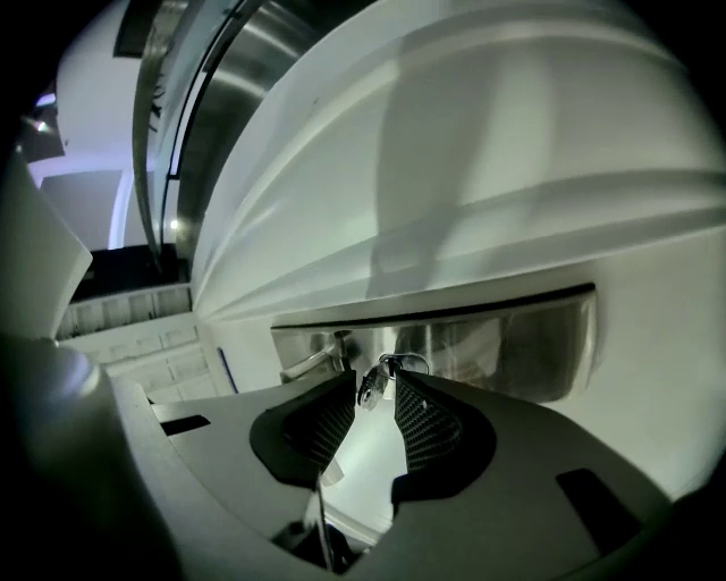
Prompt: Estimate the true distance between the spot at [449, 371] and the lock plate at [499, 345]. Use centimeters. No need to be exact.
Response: 4 cm

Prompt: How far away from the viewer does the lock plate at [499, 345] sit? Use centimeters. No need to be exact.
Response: 8 cm

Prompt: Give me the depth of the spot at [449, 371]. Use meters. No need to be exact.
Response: 0.10 m

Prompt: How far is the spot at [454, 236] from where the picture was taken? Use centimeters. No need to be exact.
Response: 6 cm

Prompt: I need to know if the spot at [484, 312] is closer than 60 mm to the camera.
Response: no

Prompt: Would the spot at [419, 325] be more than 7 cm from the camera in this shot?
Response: yes

